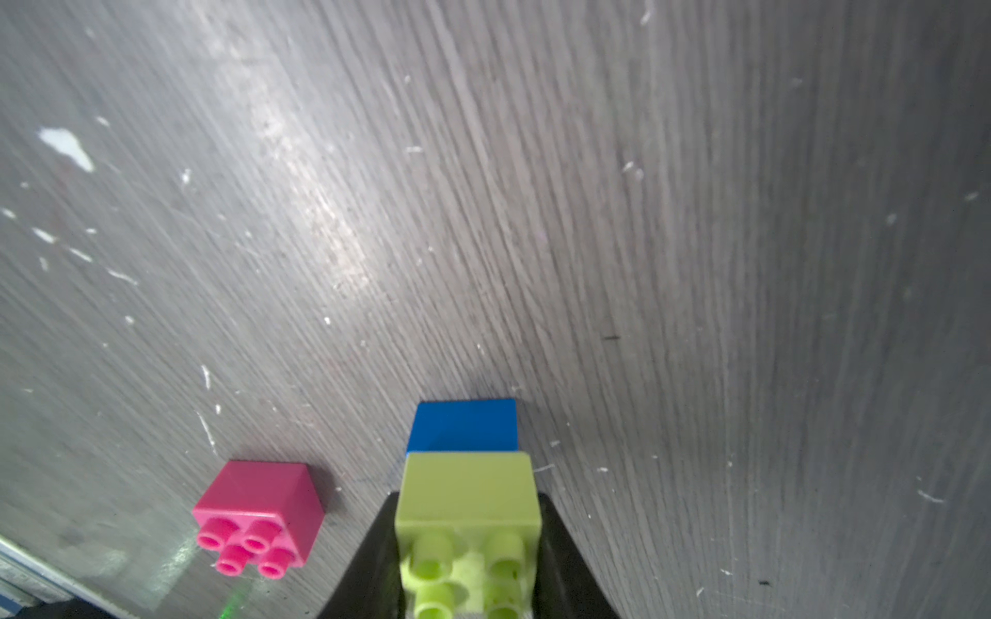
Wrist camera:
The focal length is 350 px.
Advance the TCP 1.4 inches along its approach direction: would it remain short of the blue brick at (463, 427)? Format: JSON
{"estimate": false}
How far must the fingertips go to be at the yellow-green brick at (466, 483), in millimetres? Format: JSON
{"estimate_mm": 15}
